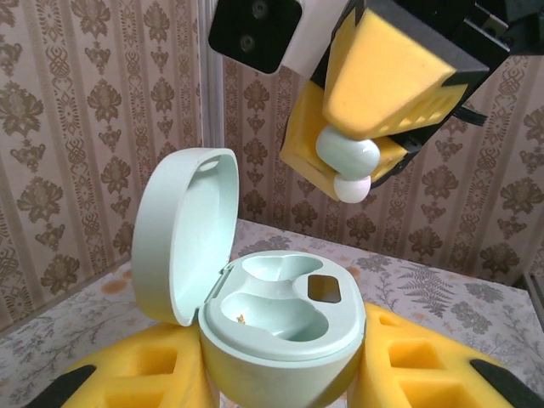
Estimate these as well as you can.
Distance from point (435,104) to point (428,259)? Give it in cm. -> around 68.9cm
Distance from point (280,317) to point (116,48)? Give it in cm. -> around 64.2cm
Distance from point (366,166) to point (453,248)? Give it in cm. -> around 69.4cm
